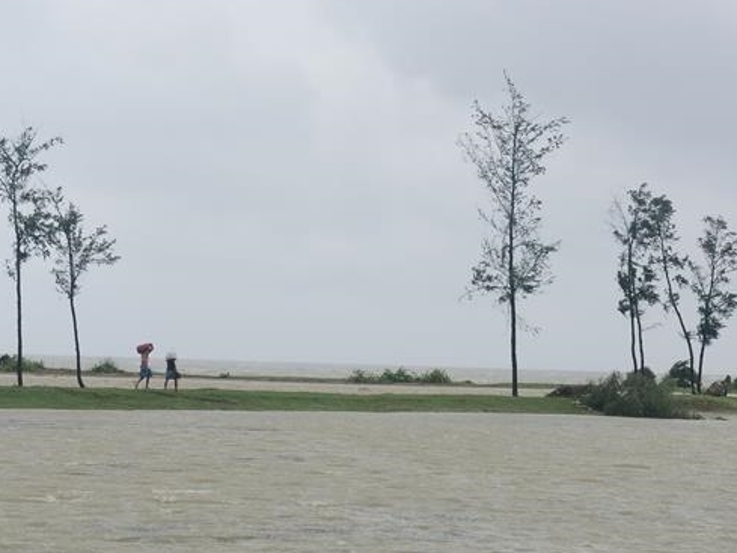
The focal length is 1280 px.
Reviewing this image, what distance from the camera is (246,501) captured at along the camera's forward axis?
19.3 m

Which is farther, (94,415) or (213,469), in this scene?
(94,415)

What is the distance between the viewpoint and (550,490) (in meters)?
22.4

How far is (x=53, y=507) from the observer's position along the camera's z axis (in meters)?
17.9

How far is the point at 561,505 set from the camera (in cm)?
2023

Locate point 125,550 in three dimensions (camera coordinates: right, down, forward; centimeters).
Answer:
(-278, 314, 1450)

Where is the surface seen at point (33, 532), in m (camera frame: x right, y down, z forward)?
(-4.11, 3.14, 15.54)

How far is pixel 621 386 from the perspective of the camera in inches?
2127

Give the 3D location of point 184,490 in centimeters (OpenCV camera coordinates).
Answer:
(-295, 343, 2032)

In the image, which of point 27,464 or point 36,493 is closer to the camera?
point 36,493

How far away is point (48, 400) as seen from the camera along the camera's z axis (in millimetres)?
43304

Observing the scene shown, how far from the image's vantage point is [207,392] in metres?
49.3

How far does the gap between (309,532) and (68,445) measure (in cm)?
1309

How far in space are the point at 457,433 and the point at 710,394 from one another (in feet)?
125

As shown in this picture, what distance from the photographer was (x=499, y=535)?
16.8 metres

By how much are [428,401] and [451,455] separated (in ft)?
73.8

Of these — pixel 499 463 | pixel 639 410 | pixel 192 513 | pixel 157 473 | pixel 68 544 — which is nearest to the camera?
pixel 68 544

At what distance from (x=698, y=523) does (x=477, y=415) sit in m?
29.3

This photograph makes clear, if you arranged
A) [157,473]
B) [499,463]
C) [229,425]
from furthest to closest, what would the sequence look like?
1. [229,425]
2. [499,463]
3. [157,473]

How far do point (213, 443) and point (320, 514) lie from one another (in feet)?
38.7

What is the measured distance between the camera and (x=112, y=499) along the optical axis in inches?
744

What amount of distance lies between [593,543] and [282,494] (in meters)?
5.82

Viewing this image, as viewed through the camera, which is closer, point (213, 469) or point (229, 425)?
point (213, 469)
